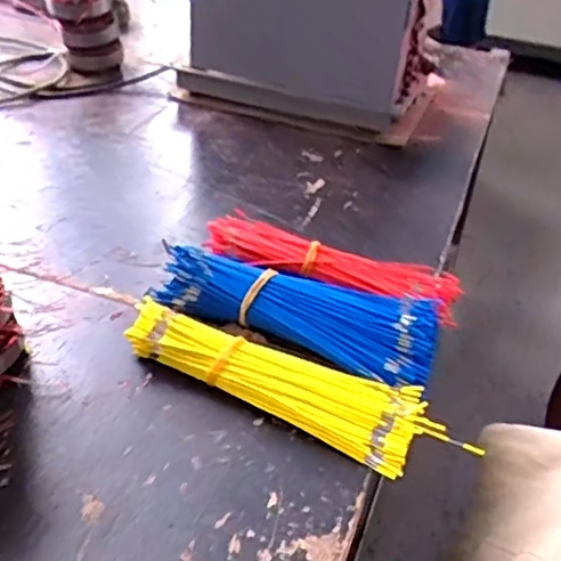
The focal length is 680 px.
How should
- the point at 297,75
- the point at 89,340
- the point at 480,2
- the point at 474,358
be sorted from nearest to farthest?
the point at 89,340
the point at 297,75
the point at 474,358
the point at 480,2

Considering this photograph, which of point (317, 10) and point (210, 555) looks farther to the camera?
point (317, 10)

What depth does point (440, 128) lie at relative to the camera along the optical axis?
92.0 cm

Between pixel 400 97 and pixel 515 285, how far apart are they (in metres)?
0.88

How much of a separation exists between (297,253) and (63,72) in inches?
22.85

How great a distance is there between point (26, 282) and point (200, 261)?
163 mm

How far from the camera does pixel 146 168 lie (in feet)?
2.77

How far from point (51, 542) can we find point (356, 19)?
0.76 metres

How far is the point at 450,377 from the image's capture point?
134.2 centimetres

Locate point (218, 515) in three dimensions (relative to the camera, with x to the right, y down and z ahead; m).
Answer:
(-0.041, 0.154, 0.442)

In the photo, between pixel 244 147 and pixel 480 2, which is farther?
pixel 480 2

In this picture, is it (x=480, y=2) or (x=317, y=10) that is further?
(x=480, y=2)

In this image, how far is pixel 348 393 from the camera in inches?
19.87

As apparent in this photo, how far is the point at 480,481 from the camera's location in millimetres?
596

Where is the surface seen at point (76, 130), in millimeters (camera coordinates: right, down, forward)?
(-263, -194, 899)

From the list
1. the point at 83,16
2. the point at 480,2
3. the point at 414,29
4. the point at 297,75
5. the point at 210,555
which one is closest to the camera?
the point at 210,555

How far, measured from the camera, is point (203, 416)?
1.680ft

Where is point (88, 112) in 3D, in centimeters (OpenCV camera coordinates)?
(-26.0, -22.7, 94.2)

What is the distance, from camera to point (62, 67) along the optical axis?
1041 mm

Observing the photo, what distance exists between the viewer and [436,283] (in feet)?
2.05

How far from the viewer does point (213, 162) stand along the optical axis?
848mm

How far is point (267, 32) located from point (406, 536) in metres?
0.80

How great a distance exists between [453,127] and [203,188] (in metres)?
0.36
